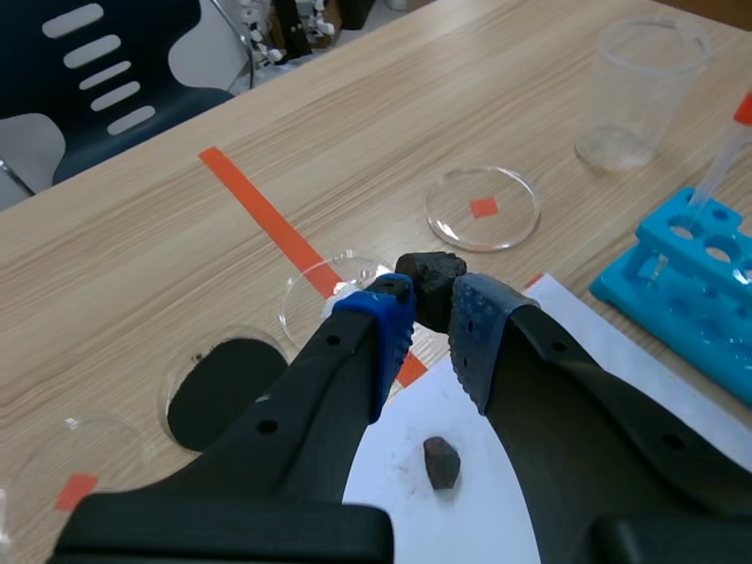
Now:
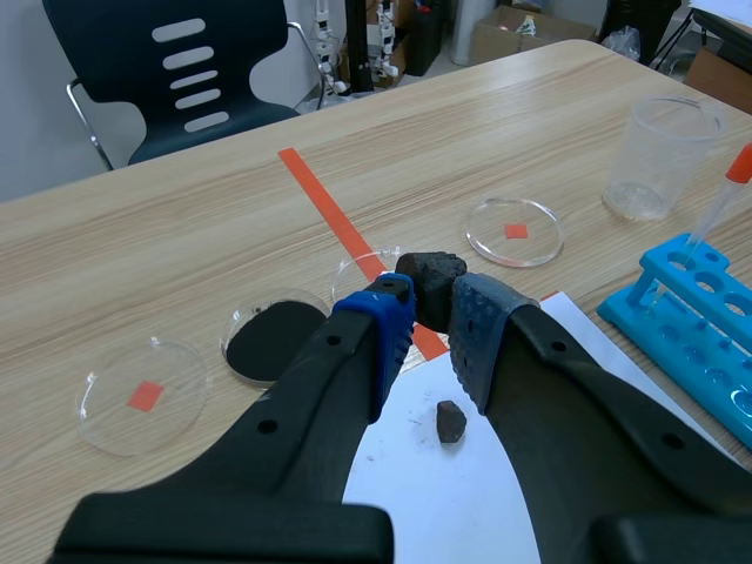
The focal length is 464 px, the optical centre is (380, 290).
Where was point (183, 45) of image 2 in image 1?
[83, 37]
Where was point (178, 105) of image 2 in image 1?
[94, 106]
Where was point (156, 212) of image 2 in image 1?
[65, 252]
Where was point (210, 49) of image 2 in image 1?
[116, 38]
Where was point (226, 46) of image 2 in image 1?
[133, 31]
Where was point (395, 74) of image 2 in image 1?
[332, 32]
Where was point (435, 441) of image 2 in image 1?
[427, 488]
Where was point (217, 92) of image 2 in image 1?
[136, 85]
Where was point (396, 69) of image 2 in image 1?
[332, 26]
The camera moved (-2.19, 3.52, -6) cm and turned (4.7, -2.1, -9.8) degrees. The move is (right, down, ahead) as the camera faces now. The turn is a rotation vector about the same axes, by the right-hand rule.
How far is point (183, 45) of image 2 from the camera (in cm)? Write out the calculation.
In image 1: (83, 37)
Lens distortion: small
Corrected for the turn = (83, 37) rotated by (-4.7, 2.1, 9.8) degrees = (159, 47)
Shift in x = 159 - 183 = -24 px
Pixels from centre = 159 - 380 = -221 px
Depth = (focal length × move right - pixels from centre × move ahead) / shift = (464 × (-2.19) - (-221) × (-6)) / (-24) = (-1016.16 - 1326) / (-24) = -2342.16 / (-24) = 97.6 cm
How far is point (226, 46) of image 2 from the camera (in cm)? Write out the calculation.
In image 1: (133, 31)
Lens distortion: small
Corrected for the turn = (133, 31) rotated by (-4.7, 2.1, 9.8) degrees = (206, 48)
Shift in x = 206 - 226 = -20 px
Pixels from centre = 206 - 380 = -174 px
Depth = (focal length × move right - pixels from centre × move ahead) / shift = (464 × (-2.19) - (-174) × (-6)) / (-20) = (-1016.16 - 1044) / (-20) = -2060.16 / (-20) = 103.0 cm
